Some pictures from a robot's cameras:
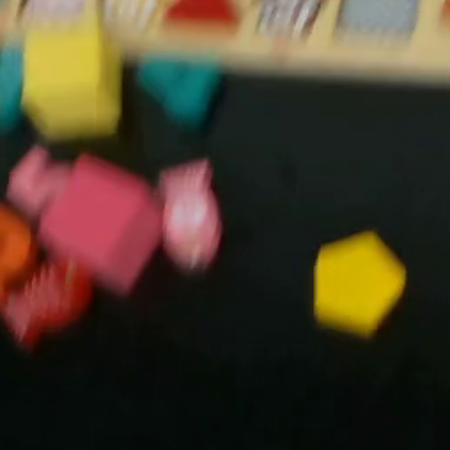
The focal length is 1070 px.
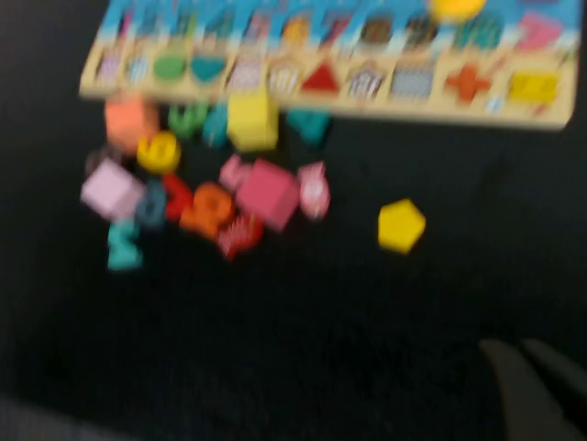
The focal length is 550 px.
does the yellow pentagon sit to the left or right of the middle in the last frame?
Right

